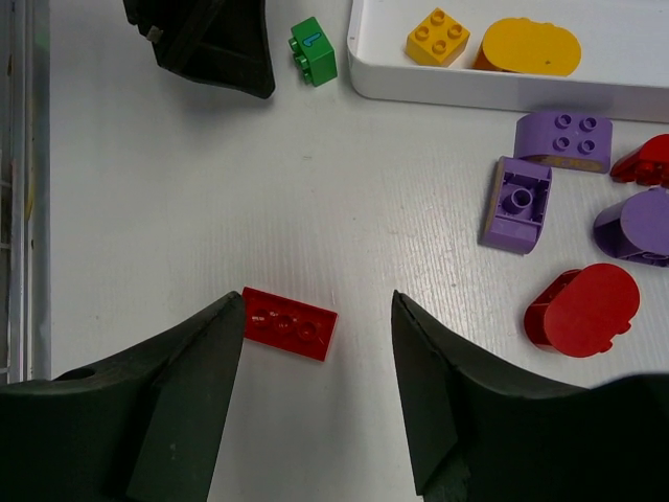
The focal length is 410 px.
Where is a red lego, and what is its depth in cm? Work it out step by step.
Position in the image: (282, 323)
Endpoints: (277, 347), (291, 300)
Size in the image = √((291 - 277)² + (347 - 300)²) = 49 px
Physical size ≈ 3.1 cm
Distance = focal length × physical size / size in the image = 410 × 3.1 / 49 = 25.9 cm
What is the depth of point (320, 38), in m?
0.283
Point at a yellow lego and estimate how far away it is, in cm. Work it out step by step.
Position in the image: (440, 37)
Endpoints: (420, 25), (454, 59)
Size in the image = √((454 - 420)² + (59 - 25)²) = 48 px
Physical size ≈ 3.4 cm
Distance = focal length × physical size / size in the image = 410 × 3.4 / 48 = 29.0 cm
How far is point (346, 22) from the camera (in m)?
0.318
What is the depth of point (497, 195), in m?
0.267
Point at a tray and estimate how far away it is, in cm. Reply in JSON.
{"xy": [389, 77], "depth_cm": 27.5}
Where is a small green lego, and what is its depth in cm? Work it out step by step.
Position in the image: (309, 44)
Endpoints: (294, 61), (329, 44)
Size in the image = √((329 - 294)² + (61 - 44)²) = 39 px
Physical size ≈ 2.7 cm
Distance = focal length × physical size / size in the image = 410 × 2.7 / 39 = 28.4 cm
